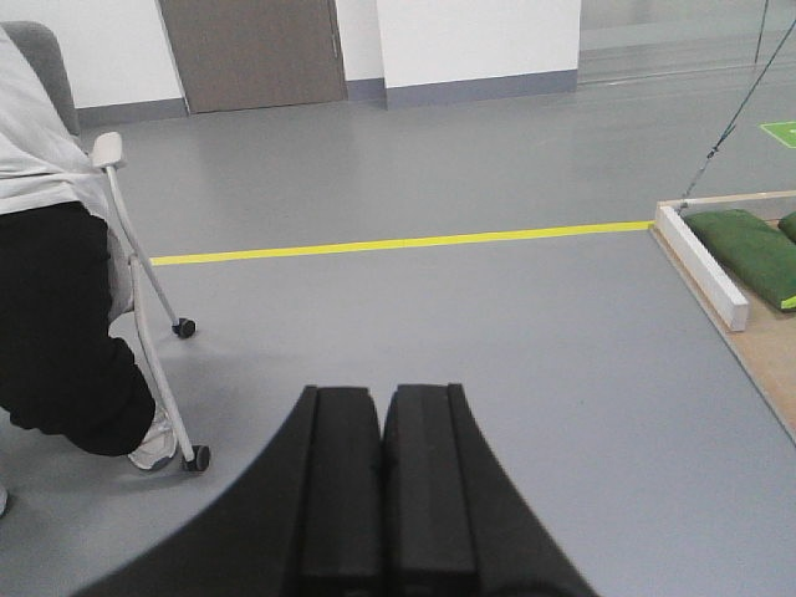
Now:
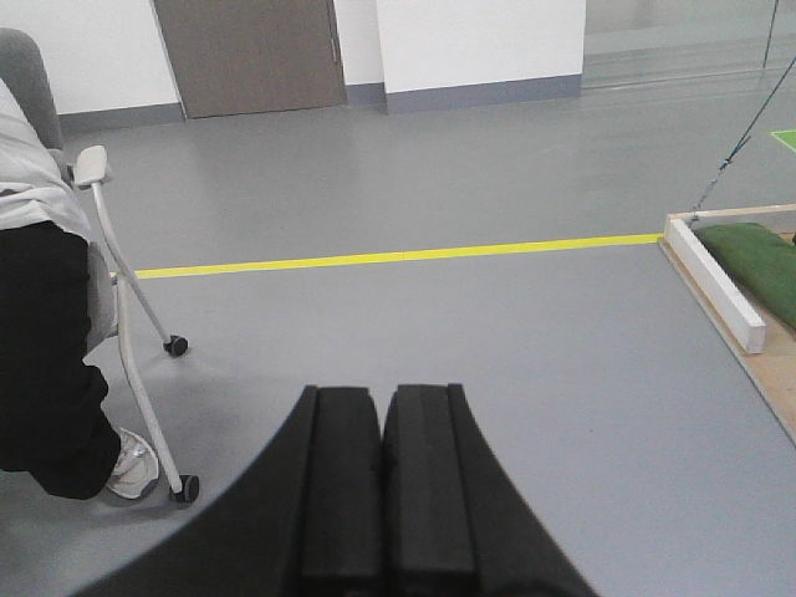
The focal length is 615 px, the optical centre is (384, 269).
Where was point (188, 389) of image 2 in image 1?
[197, 368]
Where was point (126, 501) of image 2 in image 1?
[143, 472]
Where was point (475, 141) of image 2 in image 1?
[473, 134]
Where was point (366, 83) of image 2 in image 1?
[366, 79]
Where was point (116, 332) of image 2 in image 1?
[132, 308]
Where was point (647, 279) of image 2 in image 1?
[637, 263]
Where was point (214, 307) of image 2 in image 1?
[221, 292]
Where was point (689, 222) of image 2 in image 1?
[678, 209]
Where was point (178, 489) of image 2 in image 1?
[190, 457]
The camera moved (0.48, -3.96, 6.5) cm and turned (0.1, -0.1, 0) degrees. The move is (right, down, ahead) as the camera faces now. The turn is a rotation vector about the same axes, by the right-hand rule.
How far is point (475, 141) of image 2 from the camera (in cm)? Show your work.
Match in image 1: (473, 134)
Lens distortion: small
Without the rotation = (473, 134) rotated by (-0.1, 0.1, 0) degrees = (474, 135)
Disparity in y = 135 - 141 = -6 px, too small to triangulate
Depth ~ 268.2 cm
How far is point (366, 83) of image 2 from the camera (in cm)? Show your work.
Match in image 1: (366, 79)
Lens distortion: small
Without the rotation = (366, 79) rotated by (-0.1, 0.1, 0) degrees = (367, 80)
Disparity in y = 80 - 83 = -3 px, too small to triangulate
Depth ~ 331.1 cm
